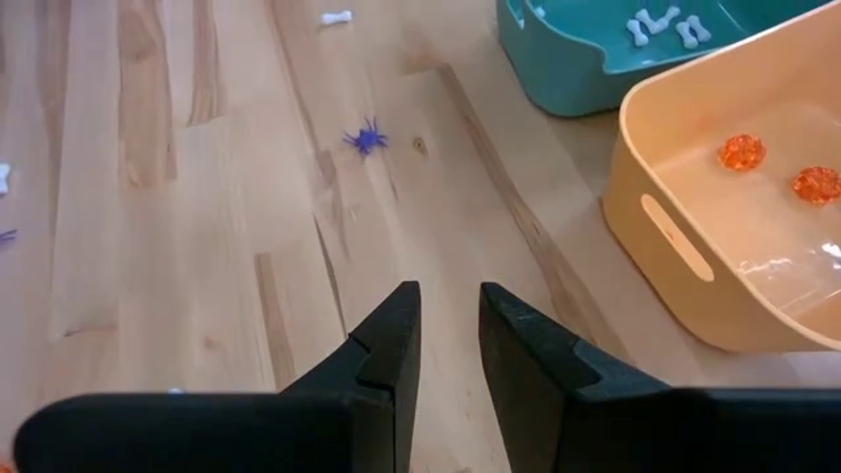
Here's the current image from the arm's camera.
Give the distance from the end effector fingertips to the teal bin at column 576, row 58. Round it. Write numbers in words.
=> Eight inches
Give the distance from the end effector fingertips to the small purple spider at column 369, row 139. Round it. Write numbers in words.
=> Nine inches
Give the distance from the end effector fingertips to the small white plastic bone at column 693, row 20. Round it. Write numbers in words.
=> Fourteen inches
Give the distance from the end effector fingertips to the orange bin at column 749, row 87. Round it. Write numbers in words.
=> Ten inches
